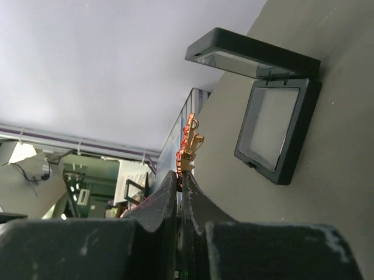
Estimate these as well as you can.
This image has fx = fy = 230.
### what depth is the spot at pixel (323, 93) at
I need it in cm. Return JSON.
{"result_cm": 13.5}

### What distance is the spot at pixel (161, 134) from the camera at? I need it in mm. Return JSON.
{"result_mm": 592}

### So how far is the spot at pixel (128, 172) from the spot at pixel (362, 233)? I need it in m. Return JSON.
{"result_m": 0.646}

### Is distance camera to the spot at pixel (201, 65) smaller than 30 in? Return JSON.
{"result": true}

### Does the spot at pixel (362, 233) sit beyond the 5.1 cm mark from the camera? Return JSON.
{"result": true}

